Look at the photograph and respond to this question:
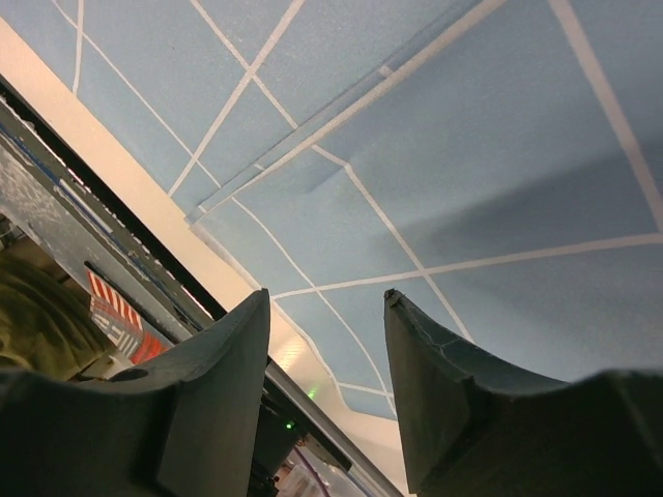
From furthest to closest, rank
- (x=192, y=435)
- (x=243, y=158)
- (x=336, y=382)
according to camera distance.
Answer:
(x=336, y=382) → (x=243, y=158) → (x=192, y=435)

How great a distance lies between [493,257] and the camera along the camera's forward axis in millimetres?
144

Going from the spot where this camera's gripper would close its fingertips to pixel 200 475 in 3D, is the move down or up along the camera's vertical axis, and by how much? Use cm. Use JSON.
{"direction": "down", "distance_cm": 2.4}

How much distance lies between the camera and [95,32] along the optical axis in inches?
7.72

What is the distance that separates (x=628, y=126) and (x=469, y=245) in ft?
0.206

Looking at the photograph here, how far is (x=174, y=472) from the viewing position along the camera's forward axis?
0.063 meters

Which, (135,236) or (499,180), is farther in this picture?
(135,236)

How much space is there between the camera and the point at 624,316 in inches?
5.05

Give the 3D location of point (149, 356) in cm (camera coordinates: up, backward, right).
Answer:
(-20.9, -78.6, -35.5)

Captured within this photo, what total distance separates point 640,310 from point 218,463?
0.419 feet

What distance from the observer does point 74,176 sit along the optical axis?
14.50 inches

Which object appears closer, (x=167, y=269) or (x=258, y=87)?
(x=258, y=87)

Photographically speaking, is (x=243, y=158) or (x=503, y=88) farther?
(x=243, y=158)

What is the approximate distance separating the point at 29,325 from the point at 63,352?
0.098 metres

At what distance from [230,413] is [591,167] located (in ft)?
0.353

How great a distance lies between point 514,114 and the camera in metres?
0.107

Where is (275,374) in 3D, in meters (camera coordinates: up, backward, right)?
(-0.131, -0.425, -0.059)

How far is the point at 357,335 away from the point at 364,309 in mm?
32

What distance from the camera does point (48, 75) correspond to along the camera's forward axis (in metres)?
0.259

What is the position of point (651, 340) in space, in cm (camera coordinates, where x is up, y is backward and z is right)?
(-2.9, -12.8, 10.2)

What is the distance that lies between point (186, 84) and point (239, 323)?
12.6 centimetres

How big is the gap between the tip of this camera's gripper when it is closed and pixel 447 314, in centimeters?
6.3

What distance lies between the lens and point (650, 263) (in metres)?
0.112

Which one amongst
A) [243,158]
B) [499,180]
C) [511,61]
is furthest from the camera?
[243,158]

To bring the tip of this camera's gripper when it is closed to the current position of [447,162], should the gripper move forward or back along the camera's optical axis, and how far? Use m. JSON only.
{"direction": "back", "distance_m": 0.021}

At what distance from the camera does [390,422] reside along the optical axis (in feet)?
1.045

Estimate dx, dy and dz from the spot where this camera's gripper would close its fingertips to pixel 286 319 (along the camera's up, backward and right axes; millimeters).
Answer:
(-34, -148, -31)
